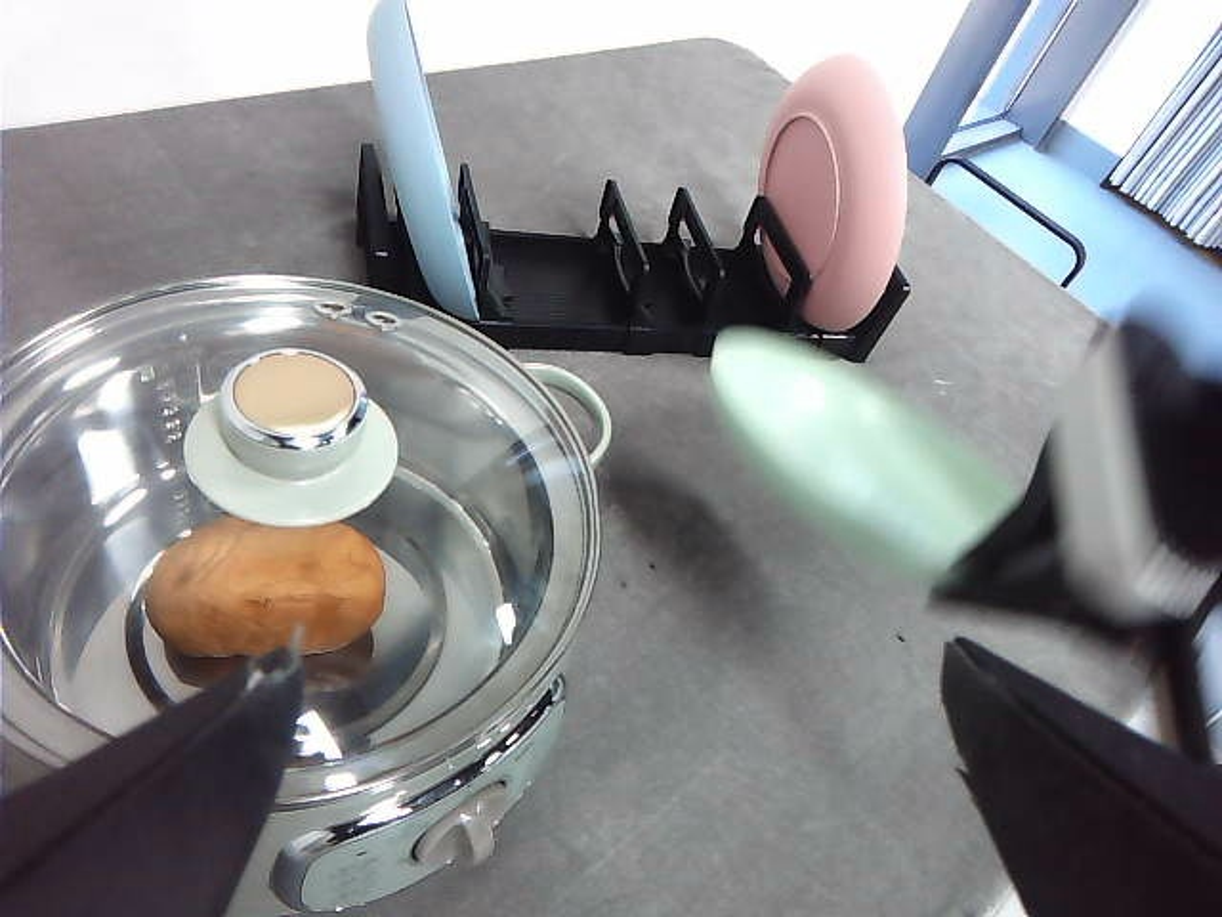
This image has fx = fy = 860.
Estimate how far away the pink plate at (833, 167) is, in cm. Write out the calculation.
Physical size ≈ 19.3 cm
Opposite edges: (833, 58), (833, 329)
Apparent size = 329 - 58 = 271 px
Depth = focal length * physical size / apparent size = 860 * 19.3 / 271 = 61.2 cm
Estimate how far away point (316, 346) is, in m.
0.40
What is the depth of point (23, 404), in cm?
33.4
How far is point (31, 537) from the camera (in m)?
0.34
